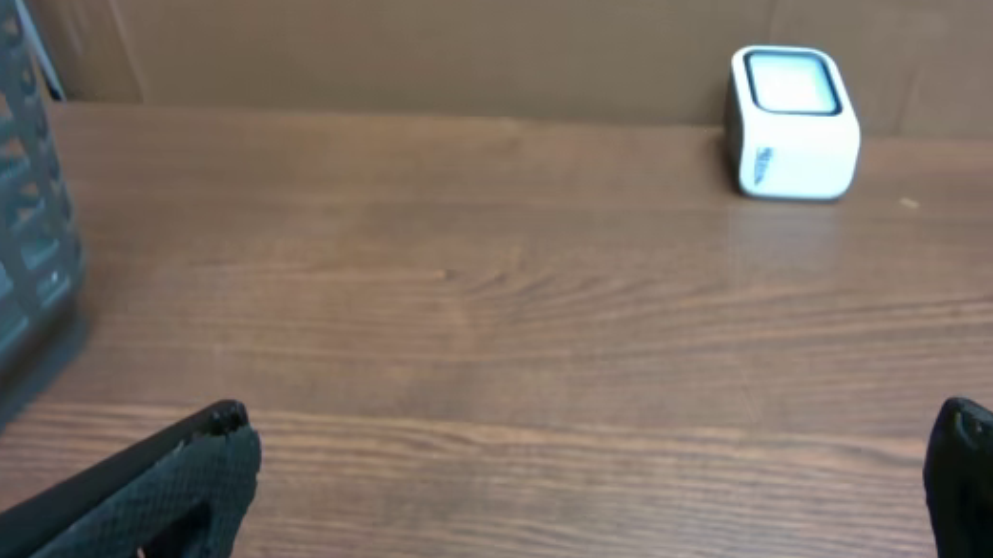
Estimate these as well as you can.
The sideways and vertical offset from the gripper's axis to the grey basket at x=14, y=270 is 9.8 in to the left and 2.9 in down.
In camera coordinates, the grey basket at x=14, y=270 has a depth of 11.1 in.
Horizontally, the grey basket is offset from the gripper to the left.
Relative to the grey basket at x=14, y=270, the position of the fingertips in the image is lower.
